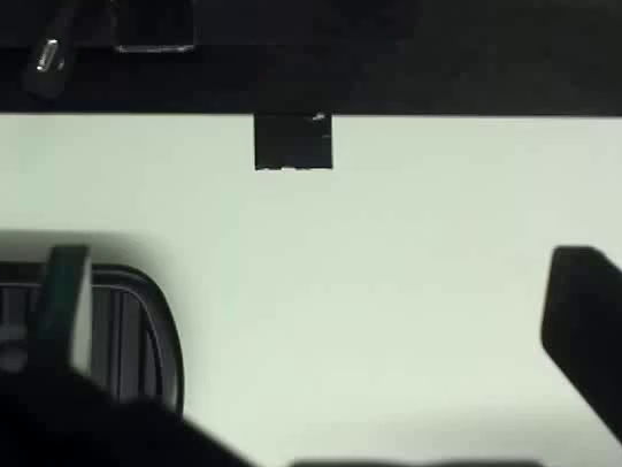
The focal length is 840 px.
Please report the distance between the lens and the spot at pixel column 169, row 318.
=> 505mm
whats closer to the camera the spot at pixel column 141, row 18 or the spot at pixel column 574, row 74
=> the spot at pixel column 141, row 18
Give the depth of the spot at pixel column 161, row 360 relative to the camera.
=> 504mm
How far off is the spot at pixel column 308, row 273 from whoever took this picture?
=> 548mm
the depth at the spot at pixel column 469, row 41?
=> 1368mm
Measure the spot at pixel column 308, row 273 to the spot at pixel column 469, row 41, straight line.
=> 916mm
